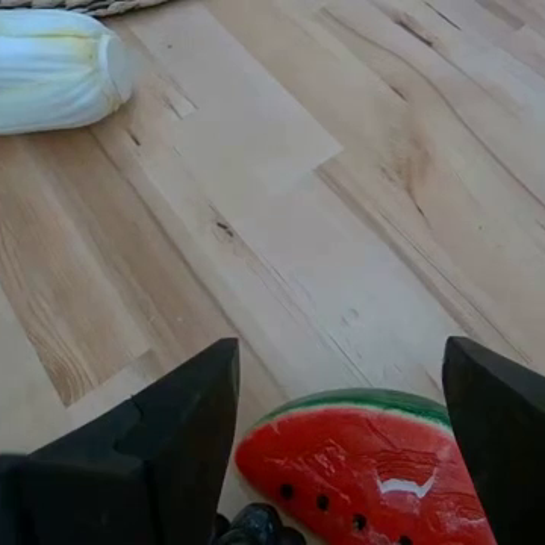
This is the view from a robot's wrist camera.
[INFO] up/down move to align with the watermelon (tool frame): 6.3 cm down.
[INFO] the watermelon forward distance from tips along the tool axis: 4.0 cm.
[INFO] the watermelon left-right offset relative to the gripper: 0.7 cm to the right.
